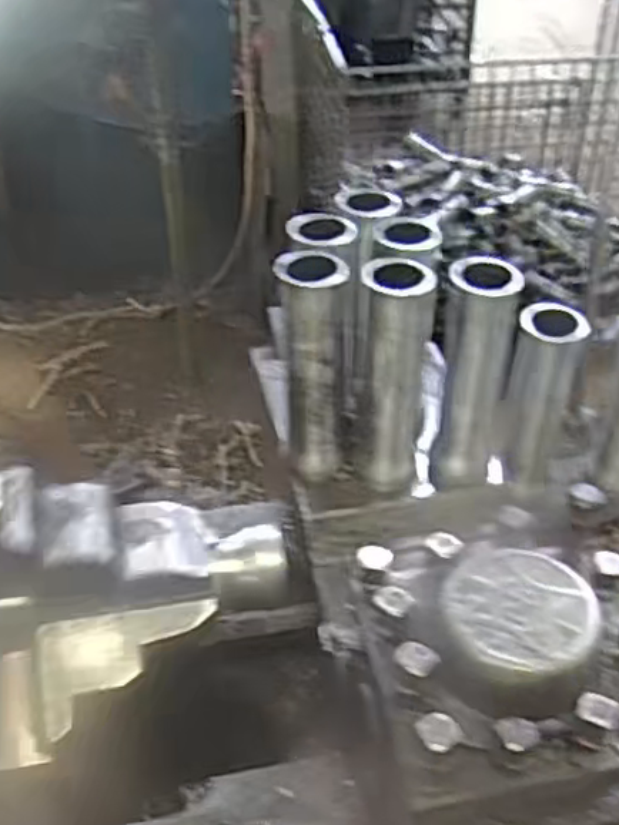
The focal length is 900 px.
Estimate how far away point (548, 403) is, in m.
0.77
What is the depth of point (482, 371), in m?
0.72
